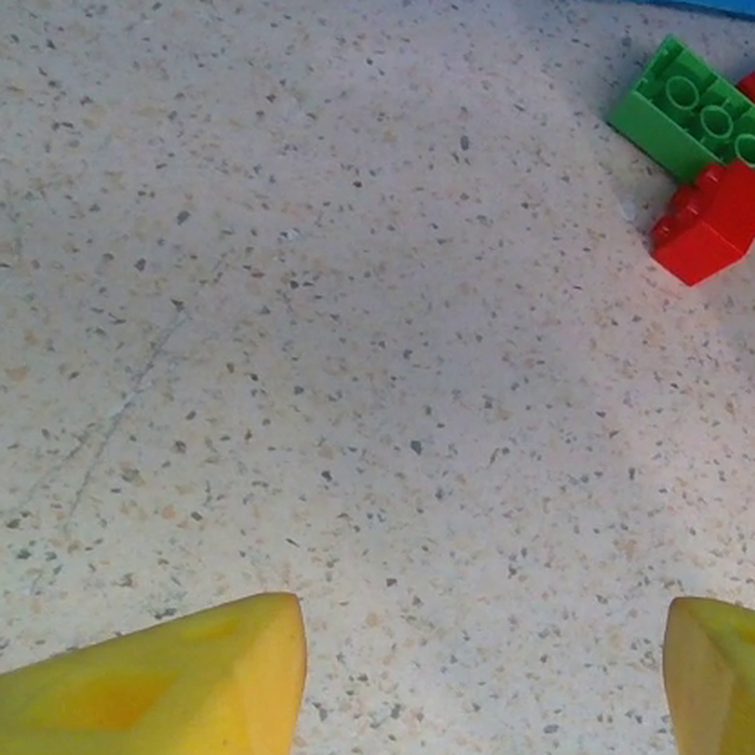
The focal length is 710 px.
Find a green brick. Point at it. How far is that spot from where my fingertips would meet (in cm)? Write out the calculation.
Where the fingertips would meet: pixel (483, 634), depth ≈ 9.3 cm
Green brick: pixel (681, 111), depth ≈ 24.6 cm
Ahead = object depth - fingertip depth = 24.6 - 9.3 = 15.3 cm
Right of the fingertips ≈ 7.1 cm
Down from the fingertips ≈ -12.6 cm
Straight-line distance = √(ahead² + right² + down²) = √(15.3² + 7.1² + (-12.6)²) = 21.1 cm
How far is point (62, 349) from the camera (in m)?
0.19
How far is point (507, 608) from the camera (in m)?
0.21
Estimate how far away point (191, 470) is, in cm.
19.4
